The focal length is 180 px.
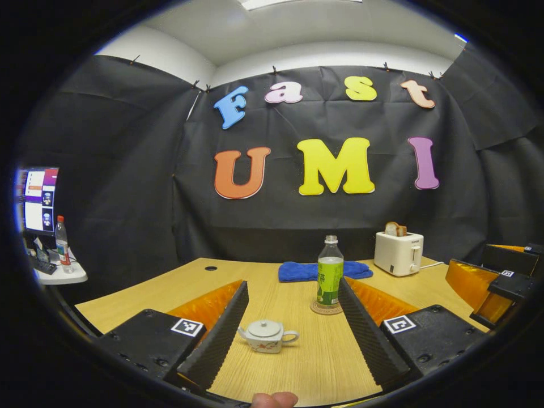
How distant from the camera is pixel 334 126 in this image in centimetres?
81.6

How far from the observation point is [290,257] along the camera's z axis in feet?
2.60

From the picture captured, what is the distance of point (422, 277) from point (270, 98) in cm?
129.1

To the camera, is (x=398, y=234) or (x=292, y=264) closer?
(x=398, y=234)

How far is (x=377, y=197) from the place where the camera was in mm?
710

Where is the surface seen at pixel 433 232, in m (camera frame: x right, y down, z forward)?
(0.754, 0.151, 0.592)

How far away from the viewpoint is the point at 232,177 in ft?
3.08

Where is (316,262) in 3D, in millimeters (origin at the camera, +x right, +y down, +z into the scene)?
(196, 297, 759)

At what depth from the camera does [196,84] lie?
1.09 meters

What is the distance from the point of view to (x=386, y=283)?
44.6 centimetres

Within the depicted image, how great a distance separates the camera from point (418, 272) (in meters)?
0.46

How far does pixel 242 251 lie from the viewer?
2.816 feet

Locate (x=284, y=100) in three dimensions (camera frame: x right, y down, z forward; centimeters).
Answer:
(6.0, -71.6, 93.0)

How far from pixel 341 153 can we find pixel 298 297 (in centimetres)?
71.7

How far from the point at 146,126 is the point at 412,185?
149.5 centimetres

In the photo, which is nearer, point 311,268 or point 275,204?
point 311,268

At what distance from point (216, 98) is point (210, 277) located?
1300 mm

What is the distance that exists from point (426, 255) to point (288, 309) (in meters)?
0.72

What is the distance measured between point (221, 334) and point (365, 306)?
0.09 meters

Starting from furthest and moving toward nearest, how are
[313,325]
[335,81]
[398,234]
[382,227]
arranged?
[335,81]
[382,227]
[398,234]
[313,325]

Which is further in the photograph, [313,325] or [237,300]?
[313,325]

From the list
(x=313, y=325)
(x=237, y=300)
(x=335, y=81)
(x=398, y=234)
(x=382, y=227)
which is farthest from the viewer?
(x=335, y=81)

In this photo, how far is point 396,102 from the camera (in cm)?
69.5
